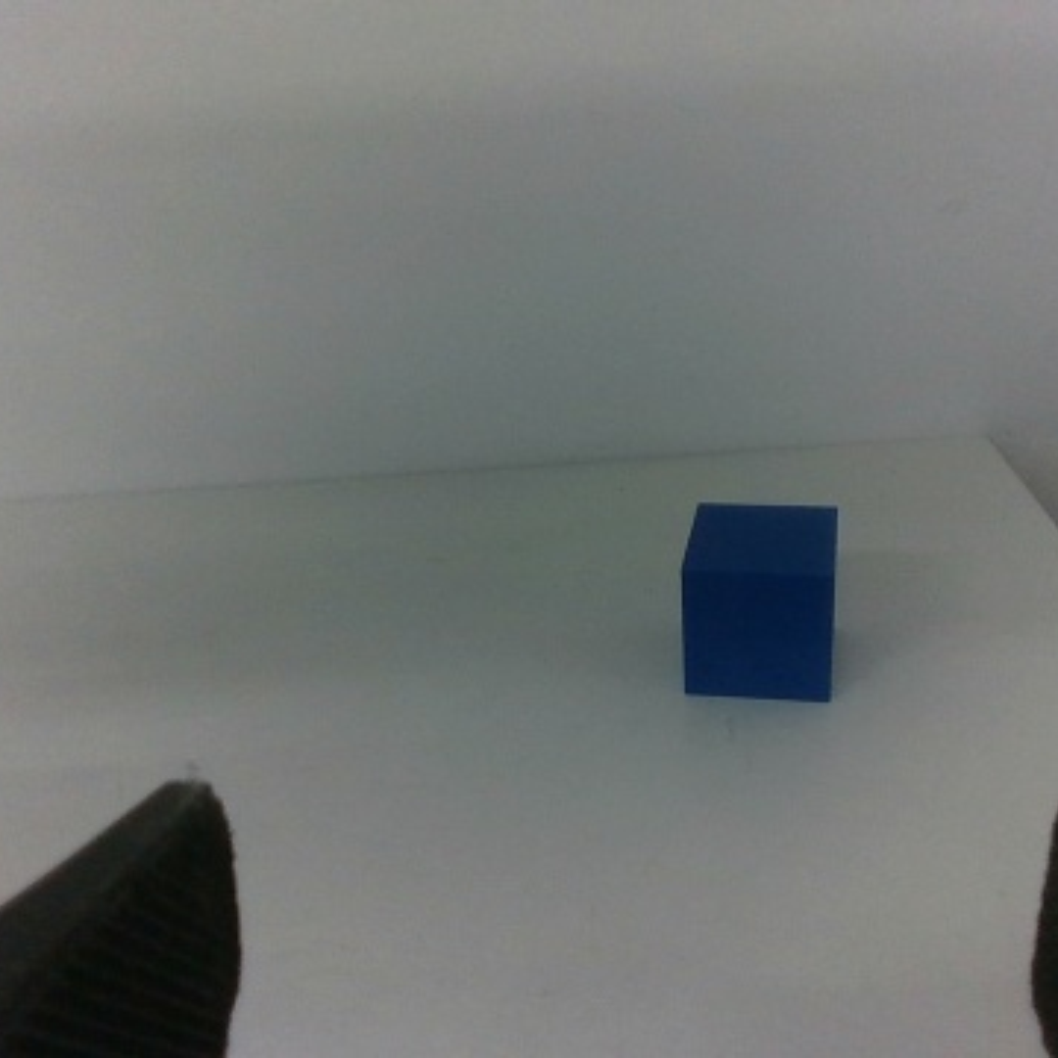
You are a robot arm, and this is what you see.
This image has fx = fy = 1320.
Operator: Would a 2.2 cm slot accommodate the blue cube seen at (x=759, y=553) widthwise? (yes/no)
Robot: No
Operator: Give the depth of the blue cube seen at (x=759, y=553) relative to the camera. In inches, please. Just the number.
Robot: 17.6
